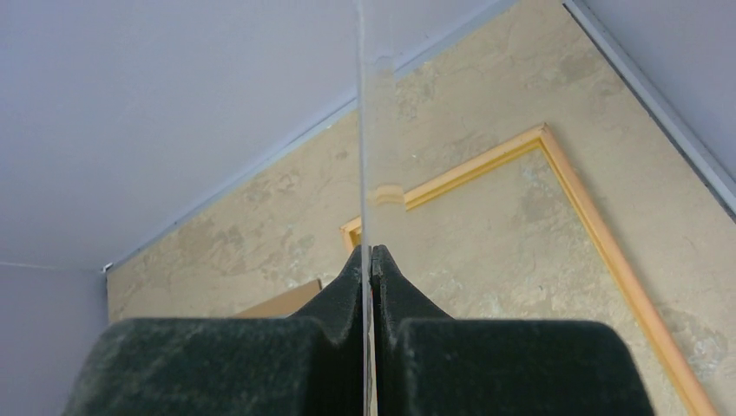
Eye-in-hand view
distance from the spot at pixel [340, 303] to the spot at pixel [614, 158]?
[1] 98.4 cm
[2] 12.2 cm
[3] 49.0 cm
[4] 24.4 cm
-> [3] 49.0 cm
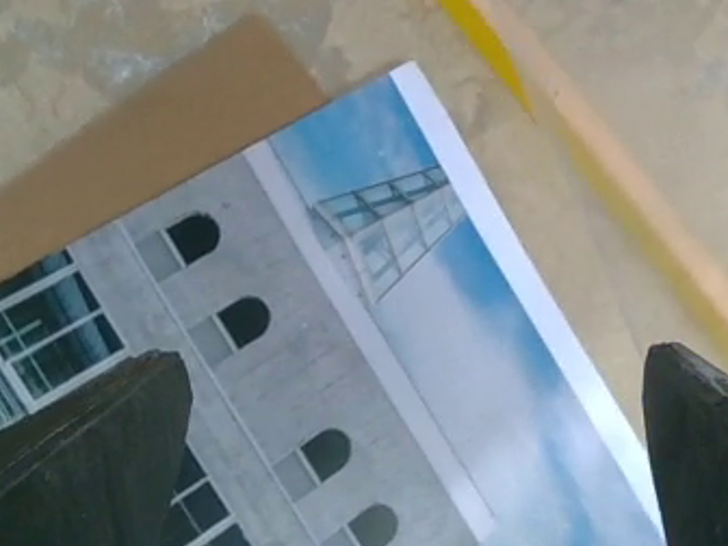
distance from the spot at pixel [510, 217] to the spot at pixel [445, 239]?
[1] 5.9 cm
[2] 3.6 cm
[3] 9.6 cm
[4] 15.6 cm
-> [2] 3.6 cm
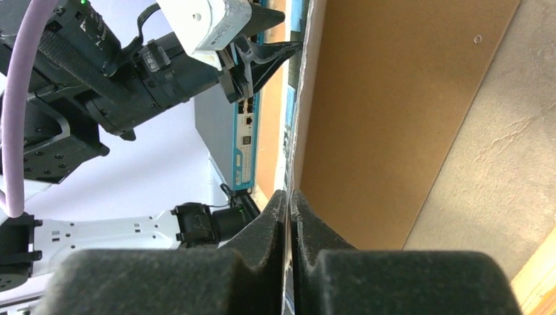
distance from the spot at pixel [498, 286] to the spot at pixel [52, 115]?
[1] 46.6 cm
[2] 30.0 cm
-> [2] 30.0 cm
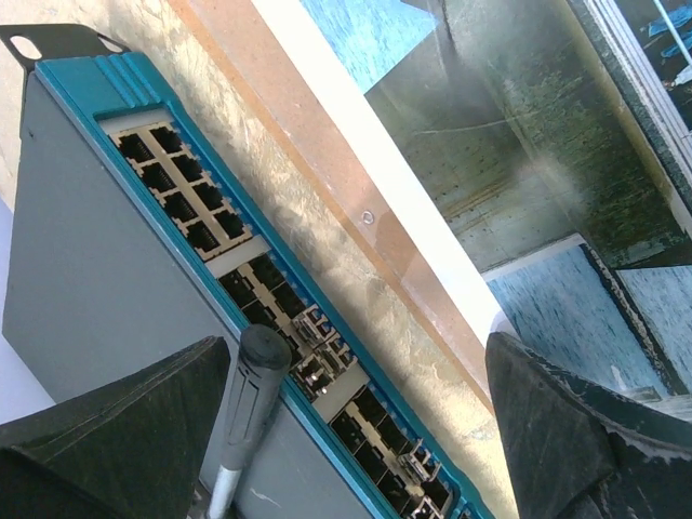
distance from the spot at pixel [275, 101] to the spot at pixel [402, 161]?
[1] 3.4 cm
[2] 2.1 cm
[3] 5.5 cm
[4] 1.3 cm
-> [3] 5.5 cm
